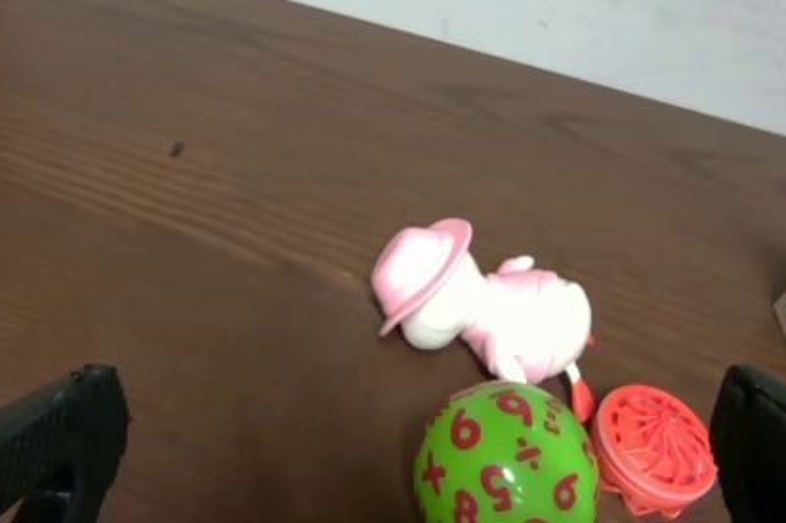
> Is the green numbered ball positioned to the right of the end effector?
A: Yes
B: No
A: Yes
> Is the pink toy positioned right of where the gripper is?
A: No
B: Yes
B: Yes
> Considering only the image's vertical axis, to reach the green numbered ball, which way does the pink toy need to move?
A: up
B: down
B: down
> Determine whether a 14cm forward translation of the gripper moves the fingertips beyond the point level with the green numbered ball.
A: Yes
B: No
A: Yes
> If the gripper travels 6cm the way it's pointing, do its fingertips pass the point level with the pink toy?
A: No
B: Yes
A: No
